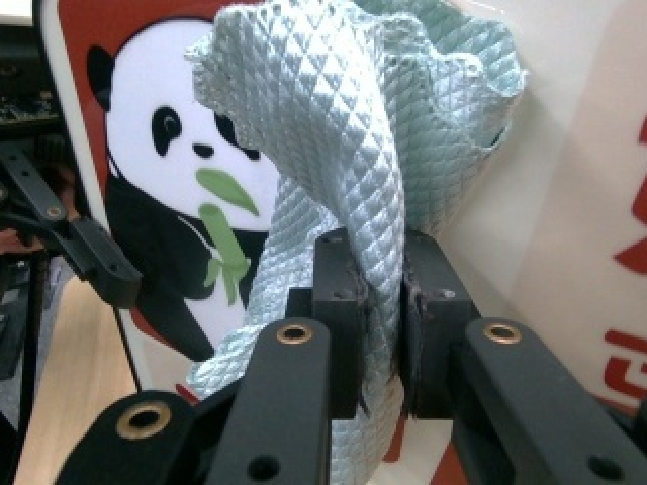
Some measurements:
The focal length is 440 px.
Q1. Distance to pixel [156, 142] exceeds distance to the panda board at [565, 203] by how much? No need to be exact.
A1. 2 inches

Q2. Pixel [360, 63] is how far from the camera? No need to be exact.
A2. 3 inches

Q3. What's nearer the camera in this picture, pixel [443, 289] or pixel [7, 241]?
A3. Pixel [443, 289]

Q4. Is the camera closer to pixel [1, 362] than to pixel [627, 199]? True or false?
A4. False

Q5. Is the gap between the camera and the bunched cloth at [344, 122] smaller than 2 inches? True or false?
A5. False

Q6. For the log: distance between the bunched cloth at [344, 122] and the panda board at [565, 203]? No need to be exact.
A6. 2 inches

